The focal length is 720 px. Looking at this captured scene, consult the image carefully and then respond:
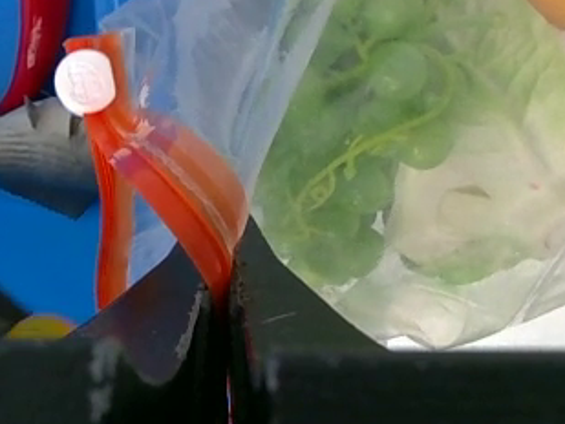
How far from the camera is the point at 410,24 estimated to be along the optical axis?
0.28 metres

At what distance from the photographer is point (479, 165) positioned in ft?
0.97

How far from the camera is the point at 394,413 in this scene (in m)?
0.04

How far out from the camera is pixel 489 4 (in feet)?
0.94

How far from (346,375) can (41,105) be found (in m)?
0.39

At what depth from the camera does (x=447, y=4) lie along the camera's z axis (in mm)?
288

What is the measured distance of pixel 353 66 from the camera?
27.8 centimetres

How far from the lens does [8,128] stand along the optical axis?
404 millimetres

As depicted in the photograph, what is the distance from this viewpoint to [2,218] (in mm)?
458

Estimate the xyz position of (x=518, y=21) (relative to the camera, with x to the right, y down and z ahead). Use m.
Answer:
(0.096, -0.079, 0.288)

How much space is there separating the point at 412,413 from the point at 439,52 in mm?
265

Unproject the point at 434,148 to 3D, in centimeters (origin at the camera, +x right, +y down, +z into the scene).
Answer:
(6.1, -2.7, 28.8)

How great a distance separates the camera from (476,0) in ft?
0.94

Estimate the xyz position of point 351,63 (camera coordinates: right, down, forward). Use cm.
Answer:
(2.7, -6.1, 27.8)
